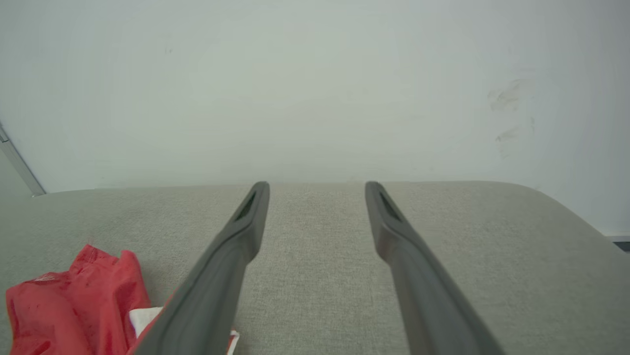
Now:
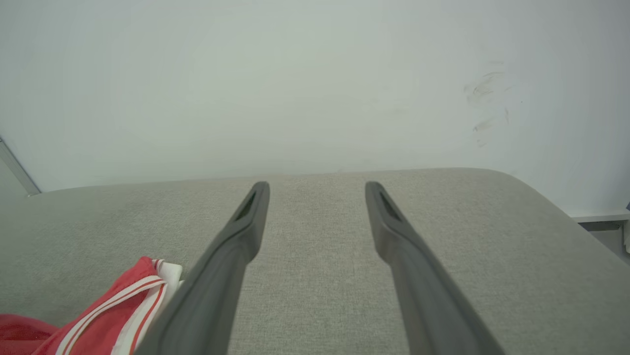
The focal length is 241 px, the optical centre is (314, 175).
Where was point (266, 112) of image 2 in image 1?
[275, 116]
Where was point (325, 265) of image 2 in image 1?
[338, 292]
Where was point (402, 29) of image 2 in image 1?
[423, 32]
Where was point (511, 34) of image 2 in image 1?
[539, 38]
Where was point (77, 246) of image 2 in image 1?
[69, 255]
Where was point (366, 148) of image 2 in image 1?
[380, 156]
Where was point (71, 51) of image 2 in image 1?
[78, 50]
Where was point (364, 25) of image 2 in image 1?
[382, 27]
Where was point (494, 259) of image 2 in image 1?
[533, 290]
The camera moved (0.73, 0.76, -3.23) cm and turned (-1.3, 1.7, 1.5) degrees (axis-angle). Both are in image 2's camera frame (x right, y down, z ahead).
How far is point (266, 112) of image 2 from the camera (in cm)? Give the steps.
Same point in image 1: (275, 116)
Lens distortion: small
Corrected for the turn = (275, 116) rotated by (1.3, -1.7, -1.5) degrees = (266, 111)
Parallax in y = 111 − 112 = -1 px, too small to triangulate
Estimated depth ≈ 60.1 cm
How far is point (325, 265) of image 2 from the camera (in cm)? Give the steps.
Same point in image 1: (338, 292)
Lens distortion: small
Corrected for the turn = (338, 292) rotated by (1.3, -1.7, -1.5) degrees = (334, 284)
Parallax in y = 284 − 265 = 19 px
Pixels from centre = 284 − 175 = 109 px
Depth = (focal length × move down − pixels from centre × move ahead) / parallax = (241 × 0.76 − 109 × (-3.23)) / 19 = (183.16 − (-352.07)) / 19 = 535.23 / 19 = 28.2 cm
